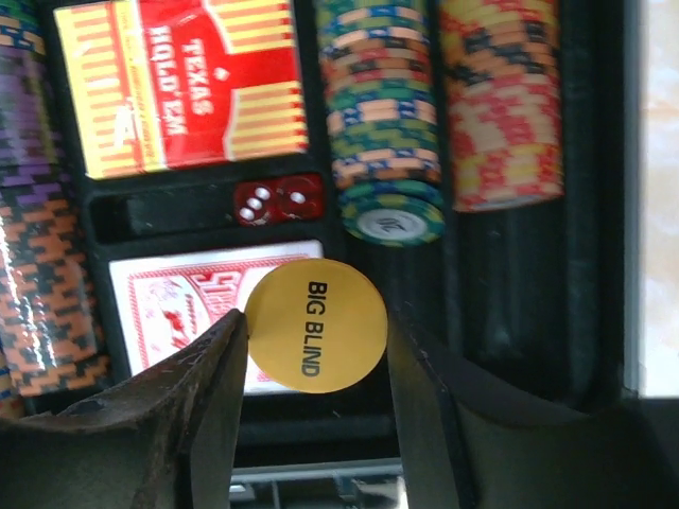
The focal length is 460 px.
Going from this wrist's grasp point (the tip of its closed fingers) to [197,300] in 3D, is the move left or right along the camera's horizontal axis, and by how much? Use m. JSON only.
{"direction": "left", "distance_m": 0.054}

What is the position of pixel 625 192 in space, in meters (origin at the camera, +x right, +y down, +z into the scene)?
(0.098, -0.021, 0.157)

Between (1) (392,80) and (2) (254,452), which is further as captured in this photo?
(2) (254,452)

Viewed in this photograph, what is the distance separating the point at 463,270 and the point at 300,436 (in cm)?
9.7

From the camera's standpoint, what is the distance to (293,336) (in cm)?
14.3

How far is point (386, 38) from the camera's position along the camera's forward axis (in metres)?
0.15

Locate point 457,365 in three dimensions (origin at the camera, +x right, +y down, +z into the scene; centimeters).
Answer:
(2.5, 2.4, 9.8)

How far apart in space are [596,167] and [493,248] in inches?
2.09

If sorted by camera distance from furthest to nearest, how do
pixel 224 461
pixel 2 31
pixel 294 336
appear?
pixel 2 31, pixel 294 336, pixel 224 461

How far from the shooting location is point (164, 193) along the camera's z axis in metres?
0.20

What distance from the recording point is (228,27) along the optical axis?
17.2cm

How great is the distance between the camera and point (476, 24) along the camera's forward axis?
156mm

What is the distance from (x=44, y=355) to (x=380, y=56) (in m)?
0.17

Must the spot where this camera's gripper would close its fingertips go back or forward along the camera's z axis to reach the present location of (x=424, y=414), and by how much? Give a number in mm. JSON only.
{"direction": "back", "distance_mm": 58}

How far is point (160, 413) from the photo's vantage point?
0.07m

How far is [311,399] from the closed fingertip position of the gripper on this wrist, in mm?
65

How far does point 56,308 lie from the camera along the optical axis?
183mm

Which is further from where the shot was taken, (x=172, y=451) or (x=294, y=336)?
(x=294, y=336)

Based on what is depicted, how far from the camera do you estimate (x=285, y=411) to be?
19.4 cm

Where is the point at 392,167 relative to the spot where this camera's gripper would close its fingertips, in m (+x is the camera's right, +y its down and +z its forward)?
(0.024, -0.052, 0.013)

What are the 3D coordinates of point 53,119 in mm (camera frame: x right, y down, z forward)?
(-115, -54, 181)

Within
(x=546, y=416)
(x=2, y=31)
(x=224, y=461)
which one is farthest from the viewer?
(x=2, y=31)

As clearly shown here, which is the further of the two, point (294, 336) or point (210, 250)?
point (210, 250)

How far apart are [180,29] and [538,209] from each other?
0.16 metres

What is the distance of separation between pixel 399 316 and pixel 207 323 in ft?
0.32

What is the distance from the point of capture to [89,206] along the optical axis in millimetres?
191
